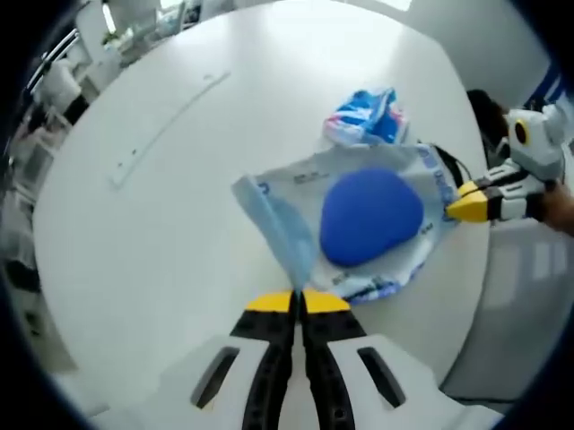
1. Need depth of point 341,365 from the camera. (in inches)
approx. 1.9 in
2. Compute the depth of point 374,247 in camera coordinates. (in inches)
approx. 5.4 in
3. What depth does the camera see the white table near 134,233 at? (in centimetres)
approx. 17.9 cm
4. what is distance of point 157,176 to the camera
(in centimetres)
approx. 20.5 cm
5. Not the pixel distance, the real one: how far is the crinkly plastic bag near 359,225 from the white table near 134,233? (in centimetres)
approx. 25.6 cm
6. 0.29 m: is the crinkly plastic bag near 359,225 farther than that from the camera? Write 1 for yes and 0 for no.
0
